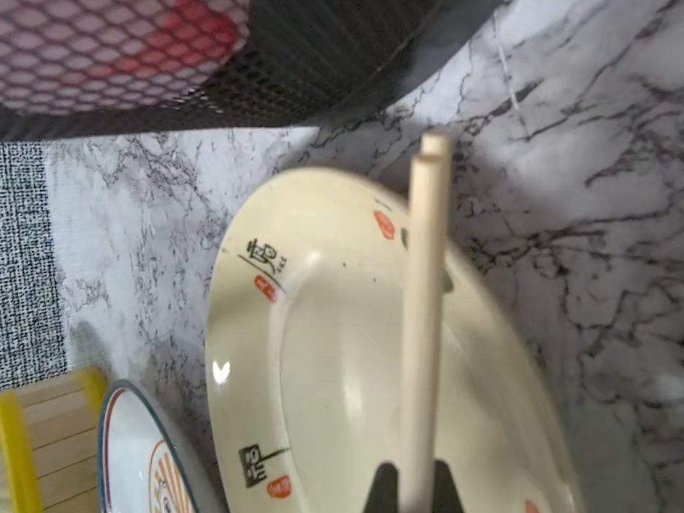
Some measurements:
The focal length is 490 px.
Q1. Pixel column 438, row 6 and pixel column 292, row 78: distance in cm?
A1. 3.9

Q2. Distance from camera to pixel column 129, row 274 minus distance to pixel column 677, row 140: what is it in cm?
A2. 26.8

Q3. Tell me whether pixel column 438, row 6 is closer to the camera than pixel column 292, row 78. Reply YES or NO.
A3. YES

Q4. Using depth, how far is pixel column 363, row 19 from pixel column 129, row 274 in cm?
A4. 28.7

